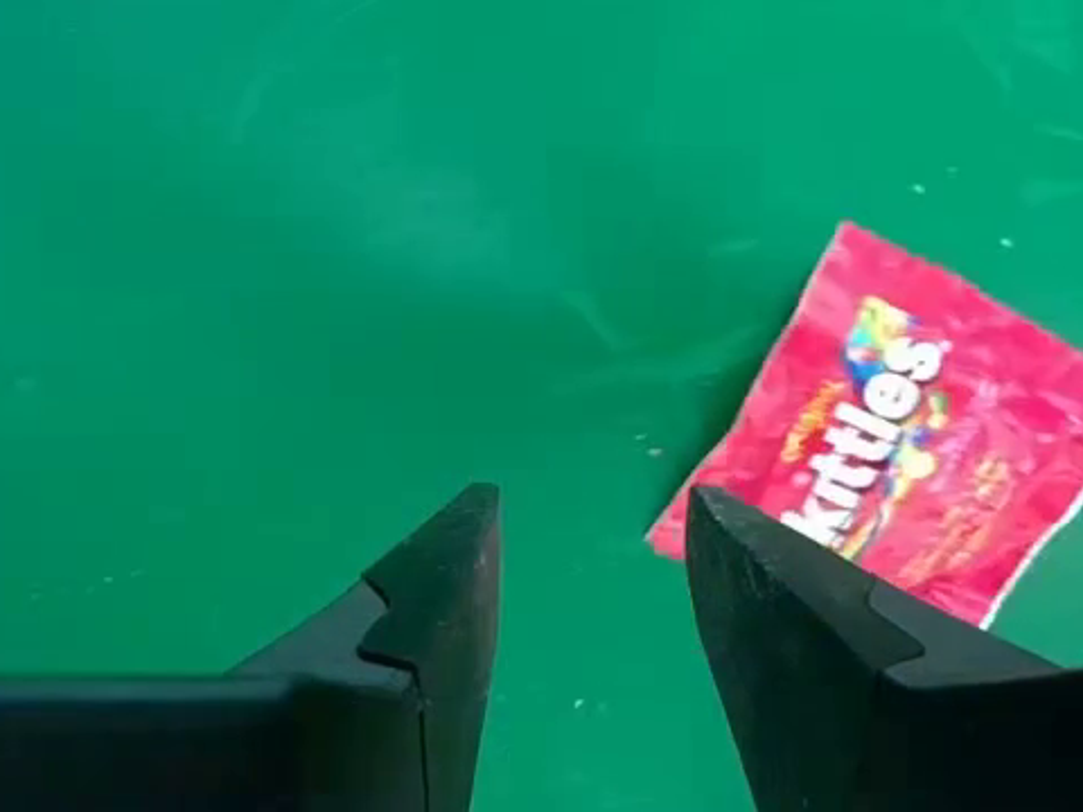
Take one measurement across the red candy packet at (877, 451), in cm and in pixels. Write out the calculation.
True size ≈ 7.5 cm
Edge pixels: (759, 377), (1038, 552)
Size in the image = √((1038 - 759)² + (552 - 377)²) = 329 px
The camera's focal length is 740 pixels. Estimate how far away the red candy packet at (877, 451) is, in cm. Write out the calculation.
Depth = focal length · true size / size in the image = 740 · 7.5 / 329 = 16.9 cm
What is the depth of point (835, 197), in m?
0.15
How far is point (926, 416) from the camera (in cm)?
15.6
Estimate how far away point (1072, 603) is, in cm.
16.5
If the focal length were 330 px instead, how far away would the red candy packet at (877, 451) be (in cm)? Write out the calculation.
Depth = focal length · true size / size in the image = 330 · 7.5 / 329 = 7.5 cm
